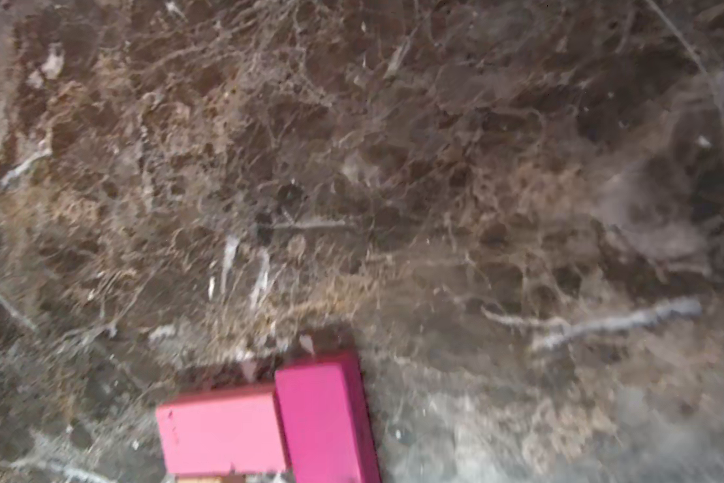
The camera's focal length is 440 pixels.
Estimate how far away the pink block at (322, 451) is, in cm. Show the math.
Physical size ≈ 3.2 cm
Edge pixels: (290, 458), (373, 442)
Size in the image = √((373 - 290)² + (458 - 442)²) = 85 px
Depth = focal length · physical size / size in the image = 440 · 3.2 / 85 = 16.6 cm
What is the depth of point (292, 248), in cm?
17.4
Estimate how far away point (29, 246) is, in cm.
22.9
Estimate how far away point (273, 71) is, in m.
0.169
